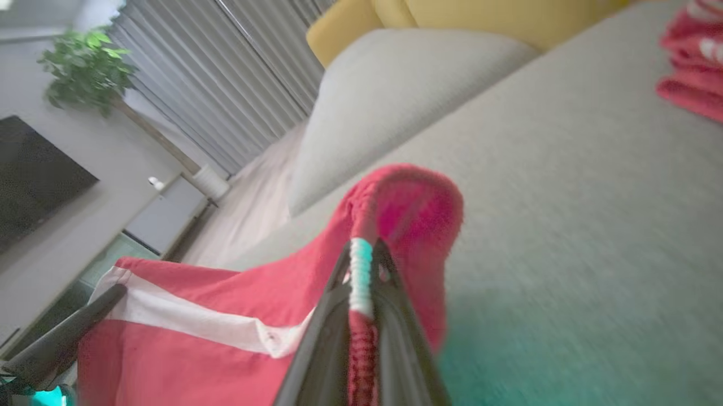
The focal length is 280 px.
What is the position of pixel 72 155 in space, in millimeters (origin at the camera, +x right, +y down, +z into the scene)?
(-2363, -573, 2160)

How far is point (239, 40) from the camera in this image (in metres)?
2.970

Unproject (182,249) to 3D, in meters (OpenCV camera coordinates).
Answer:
(-1.641, 0.219, 2.522)

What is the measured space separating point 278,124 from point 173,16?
4.840ft

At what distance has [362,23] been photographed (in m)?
2.213

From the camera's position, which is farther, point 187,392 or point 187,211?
point 187,211

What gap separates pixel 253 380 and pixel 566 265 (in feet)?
0.573

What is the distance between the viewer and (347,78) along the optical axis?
3.382ft

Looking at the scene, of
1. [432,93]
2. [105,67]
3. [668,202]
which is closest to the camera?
[668,202]

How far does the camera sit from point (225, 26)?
2888 millimetres

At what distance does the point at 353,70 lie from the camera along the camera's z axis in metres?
1.088

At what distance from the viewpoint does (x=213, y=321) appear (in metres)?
0.188

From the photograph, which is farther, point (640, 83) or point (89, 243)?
point (89, 243)

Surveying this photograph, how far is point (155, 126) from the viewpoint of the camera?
2943 millimetres

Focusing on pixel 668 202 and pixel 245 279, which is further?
pixel 245 279

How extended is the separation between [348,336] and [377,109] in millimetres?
556

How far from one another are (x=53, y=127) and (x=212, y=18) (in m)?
1.806

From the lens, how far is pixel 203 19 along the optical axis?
283.6cm

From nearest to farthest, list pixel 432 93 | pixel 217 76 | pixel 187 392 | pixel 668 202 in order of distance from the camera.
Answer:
pixel 668 202 < pixel 187 392 < pixel 432 93 < pixel 217 76

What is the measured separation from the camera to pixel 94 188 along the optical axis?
220.1 centimetres

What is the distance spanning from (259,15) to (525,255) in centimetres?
370.3

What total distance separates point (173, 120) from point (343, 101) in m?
3.580

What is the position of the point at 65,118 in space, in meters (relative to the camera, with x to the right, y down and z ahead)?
(-2.530, -0.918, 2.239)
